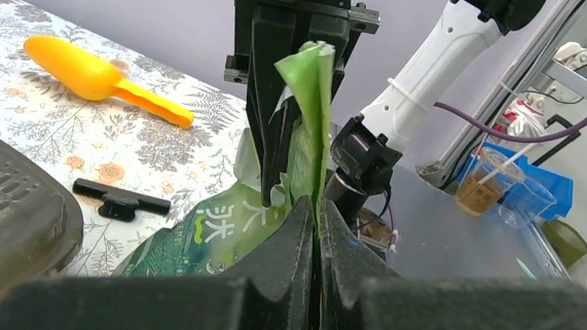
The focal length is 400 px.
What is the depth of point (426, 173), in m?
0.88
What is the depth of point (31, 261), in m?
0.26
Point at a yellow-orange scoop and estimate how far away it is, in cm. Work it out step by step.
Position in the image: (89, 76)
Edges: (99, 99), (115, 67)
Size in the image = √((115 − 99)² + (99 − 67)²) = 36 px
True size ≈ 4.9 cm
Depth = focal length × true size ÷ size in the image = 400 × 4.9 ÷ 36 = 54.4 cm
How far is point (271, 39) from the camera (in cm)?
21.0
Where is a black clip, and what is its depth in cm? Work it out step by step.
Position in the image: (119, 202)
Edges: (116, 218), (123, 189)
Size in the image = √((123 − 116)² + (218 − 189)²) = 30 px
True size ≈ 3.2 cm
Depth = focal length × true size ÷ size in the image = 400 × 3.2 ÷ 30 = 42.7 cm
